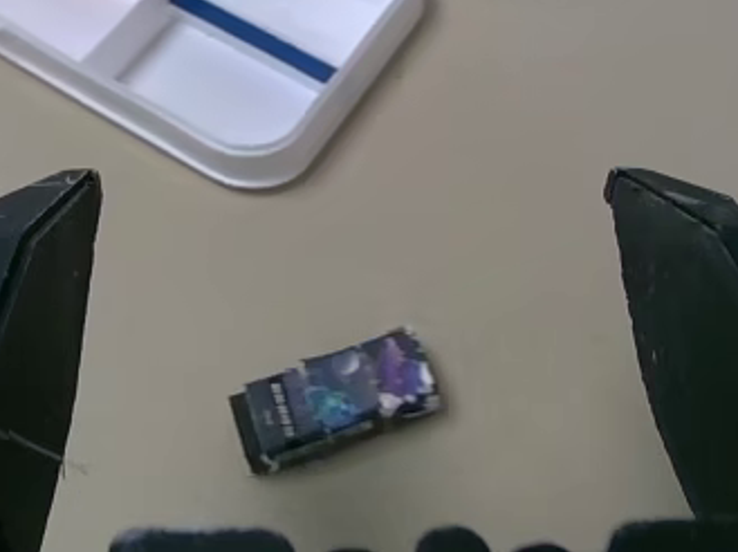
> What's the camera's distance to the small dark eraser?
A: 0.095 meters B: 0.183 meters
B: 0.183 meters
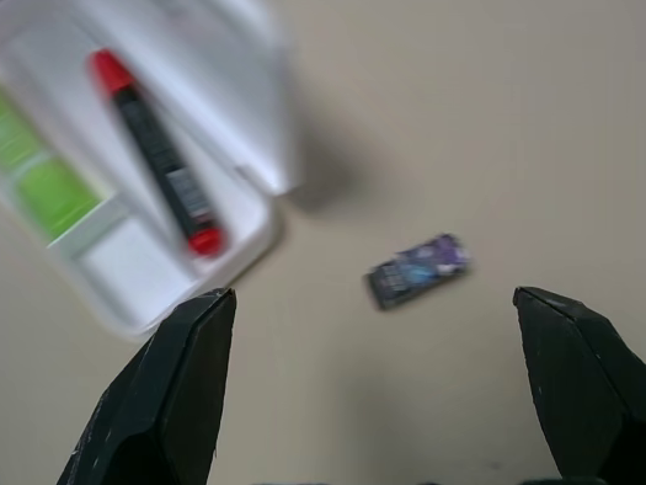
> What's the camera's distance to the marker?
A: 0.216 meters B: 0.120 meters
A: 0.216 meters
